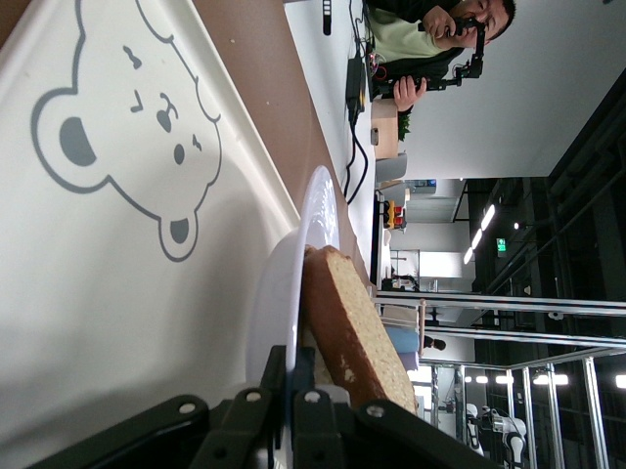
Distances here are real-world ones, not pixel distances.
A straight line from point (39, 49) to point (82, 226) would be 6 cm long.
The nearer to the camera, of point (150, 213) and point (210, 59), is point (150, 213).
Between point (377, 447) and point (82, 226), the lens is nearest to point (377, 447).
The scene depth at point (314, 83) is 51 cm.
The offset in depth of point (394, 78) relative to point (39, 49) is 123 cm.
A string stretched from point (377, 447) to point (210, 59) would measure 20 cm.
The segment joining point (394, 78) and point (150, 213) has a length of 135 cm.
